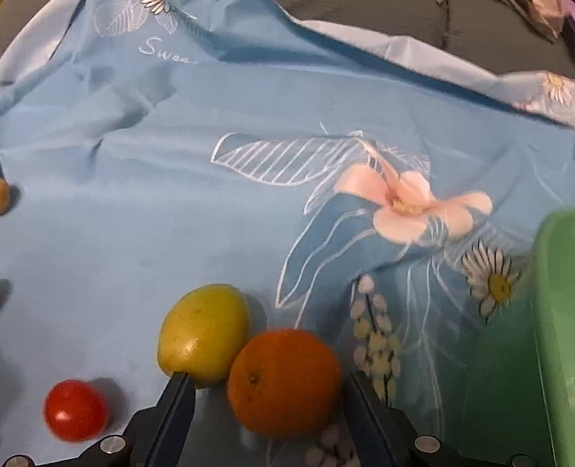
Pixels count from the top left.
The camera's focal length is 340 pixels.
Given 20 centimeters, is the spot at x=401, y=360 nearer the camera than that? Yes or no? Yes.
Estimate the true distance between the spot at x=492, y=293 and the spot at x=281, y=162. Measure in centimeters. 15.3 centimeters.
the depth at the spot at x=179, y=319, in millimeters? 123 millimeters.
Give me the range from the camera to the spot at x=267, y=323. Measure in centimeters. 15.8 centimeters.
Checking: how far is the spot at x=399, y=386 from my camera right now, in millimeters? 113 millimeters.
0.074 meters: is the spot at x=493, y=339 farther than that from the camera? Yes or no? Yes.
